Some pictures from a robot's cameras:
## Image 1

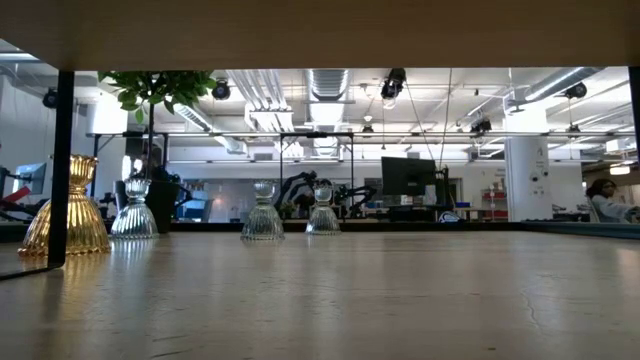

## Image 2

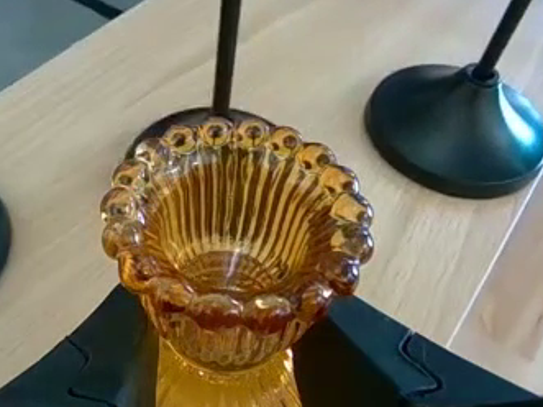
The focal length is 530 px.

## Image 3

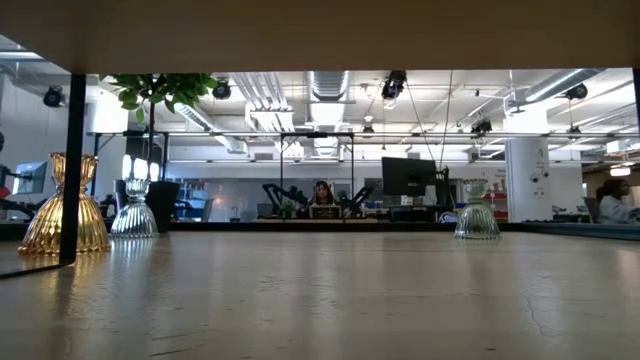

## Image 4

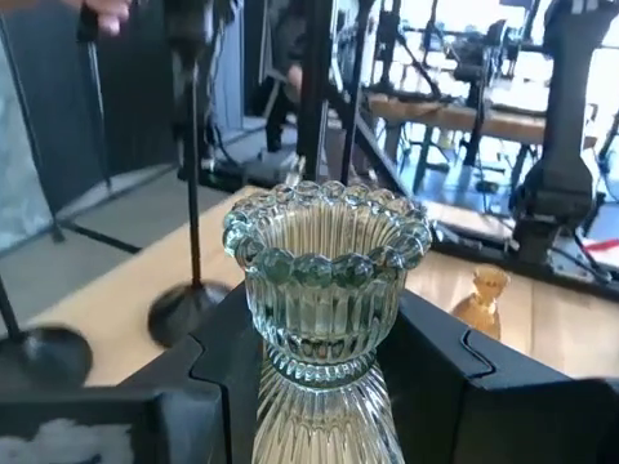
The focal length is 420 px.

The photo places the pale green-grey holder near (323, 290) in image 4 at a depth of 2.9 inches.
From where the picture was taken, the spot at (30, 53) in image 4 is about 75.8 inches away.
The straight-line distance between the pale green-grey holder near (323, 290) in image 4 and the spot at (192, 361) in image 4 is 1.0 inches.
